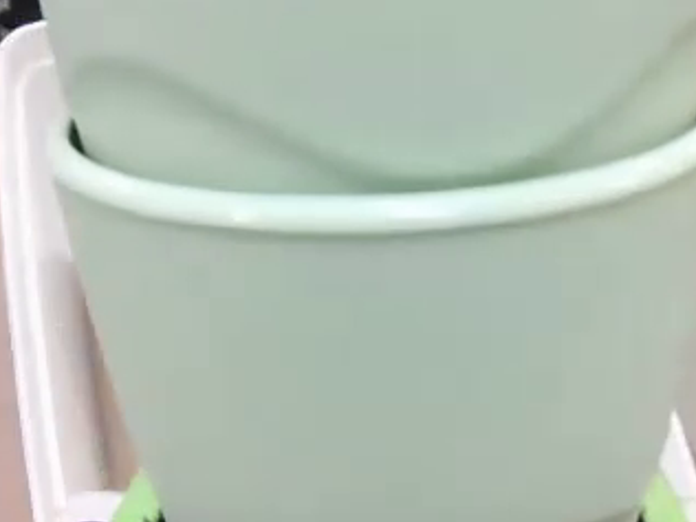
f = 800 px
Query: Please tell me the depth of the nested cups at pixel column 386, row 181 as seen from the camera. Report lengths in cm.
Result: That's 6.2 cm.
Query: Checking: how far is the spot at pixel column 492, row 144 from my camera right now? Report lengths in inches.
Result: Maybe 2.4 in.
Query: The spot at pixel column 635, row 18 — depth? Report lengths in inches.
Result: I'd estimate 2.3 in.
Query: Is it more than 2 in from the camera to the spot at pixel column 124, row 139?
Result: Yes
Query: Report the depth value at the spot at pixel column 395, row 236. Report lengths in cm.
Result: Roughly 6.0 cm.
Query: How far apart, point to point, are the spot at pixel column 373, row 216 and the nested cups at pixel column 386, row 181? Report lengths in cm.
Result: About 0.3 cm, straight-line.
